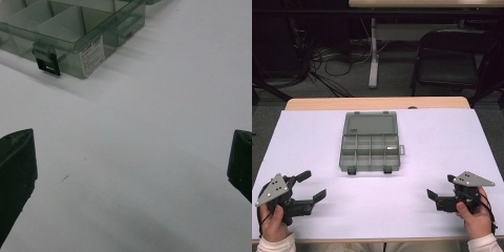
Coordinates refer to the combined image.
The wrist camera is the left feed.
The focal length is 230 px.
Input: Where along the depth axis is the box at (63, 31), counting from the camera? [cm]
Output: 23.8
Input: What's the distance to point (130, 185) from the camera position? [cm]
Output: 15.1
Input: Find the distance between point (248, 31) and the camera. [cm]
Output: 26.8
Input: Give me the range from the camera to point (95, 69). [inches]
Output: 9.2
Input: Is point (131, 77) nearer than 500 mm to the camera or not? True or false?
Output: True
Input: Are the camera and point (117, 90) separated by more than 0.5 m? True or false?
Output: False
